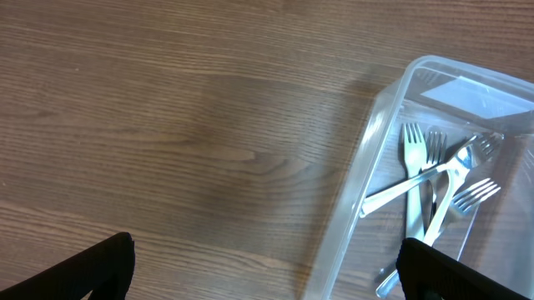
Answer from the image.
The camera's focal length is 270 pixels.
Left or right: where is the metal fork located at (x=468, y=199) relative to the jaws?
Right
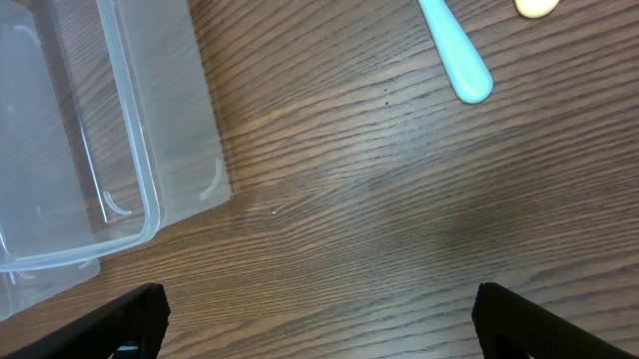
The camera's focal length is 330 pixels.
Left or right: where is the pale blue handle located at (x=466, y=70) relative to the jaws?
Right
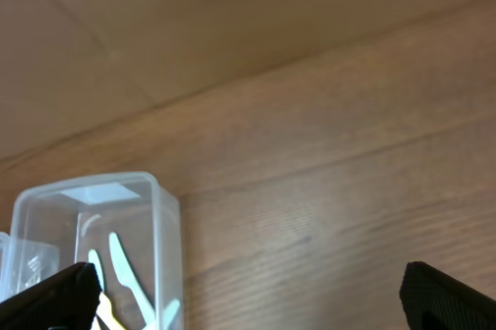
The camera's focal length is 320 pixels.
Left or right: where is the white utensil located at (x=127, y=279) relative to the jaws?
Left
